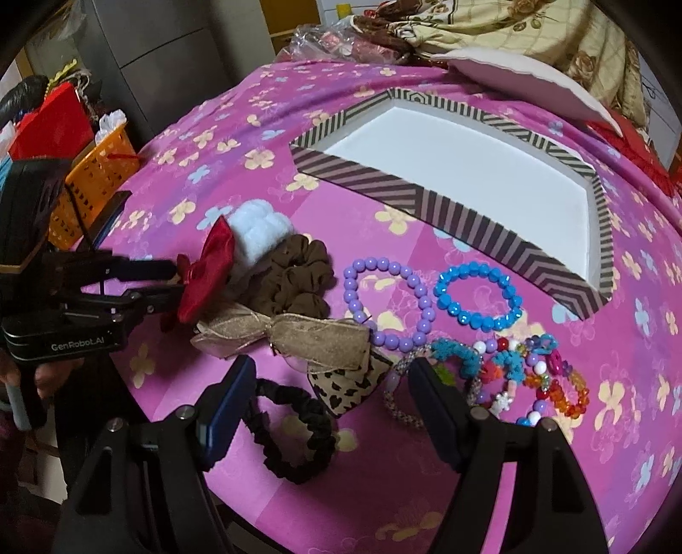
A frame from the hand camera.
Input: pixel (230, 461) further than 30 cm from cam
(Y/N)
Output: N
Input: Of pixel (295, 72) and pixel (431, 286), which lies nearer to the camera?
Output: pixel (431, 286)
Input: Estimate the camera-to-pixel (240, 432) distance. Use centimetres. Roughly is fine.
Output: 15
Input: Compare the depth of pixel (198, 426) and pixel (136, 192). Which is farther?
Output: pixel (136, 192)
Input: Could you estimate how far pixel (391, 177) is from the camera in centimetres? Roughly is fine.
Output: 19
